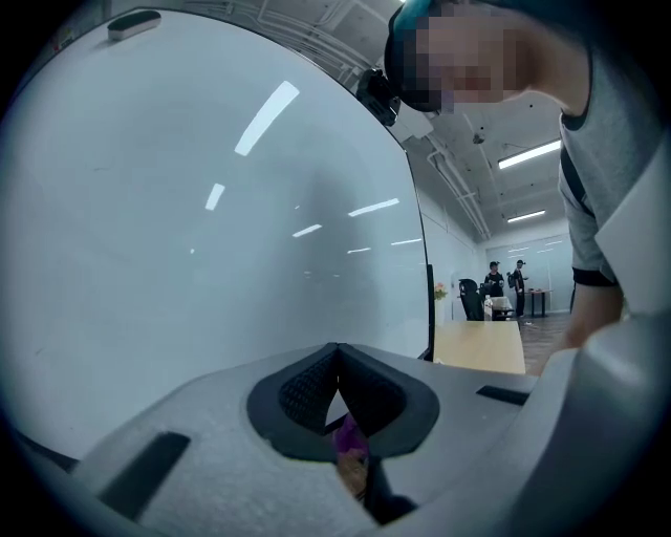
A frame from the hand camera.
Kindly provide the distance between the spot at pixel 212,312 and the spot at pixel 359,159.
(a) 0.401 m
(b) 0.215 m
a
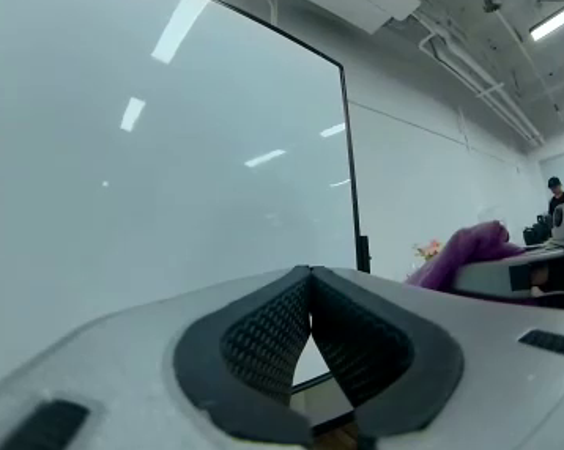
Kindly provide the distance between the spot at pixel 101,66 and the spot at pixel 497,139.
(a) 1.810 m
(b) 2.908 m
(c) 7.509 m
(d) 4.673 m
d
